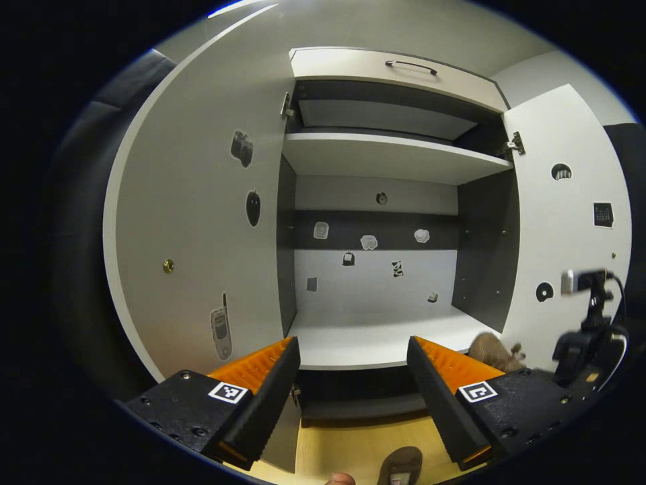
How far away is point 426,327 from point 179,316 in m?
0.508

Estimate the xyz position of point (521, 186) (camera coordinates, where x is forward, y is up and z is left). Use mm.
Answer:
(275, 134, -387)

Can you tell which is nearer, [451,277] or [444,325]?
[444,325]

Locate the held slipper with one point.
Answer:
[494,349]

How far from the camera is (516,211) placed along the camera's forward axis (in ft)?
0.994

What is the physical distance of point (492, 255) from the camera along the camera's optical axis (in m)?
0.392

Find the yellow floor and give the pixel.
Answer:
[340,447]

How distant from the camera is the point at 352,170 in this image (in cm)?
51.4

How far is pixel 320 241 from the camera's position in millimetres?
580

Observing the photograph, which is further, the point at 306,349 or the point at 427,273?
the point at 427,273

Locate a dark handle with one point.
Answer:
(411, 65)

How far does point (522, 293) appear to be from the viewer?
0.870 feet

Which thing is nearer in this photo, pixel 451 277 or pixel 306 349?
pixel 306 349

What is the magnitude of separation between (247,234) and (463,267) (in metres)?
0.580

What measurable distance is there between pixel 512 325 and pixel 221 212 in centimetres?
51.6

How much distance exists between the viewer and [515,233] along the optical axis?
1.020 ft

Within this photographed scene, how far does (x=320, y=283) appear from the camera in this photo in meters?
0.583

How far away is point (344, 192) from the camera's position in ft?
1.890

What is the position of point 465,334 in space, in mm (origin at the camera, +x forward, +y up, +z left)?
(361, -236, -312)

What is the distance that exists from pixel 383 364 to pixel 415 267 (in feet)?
1.143
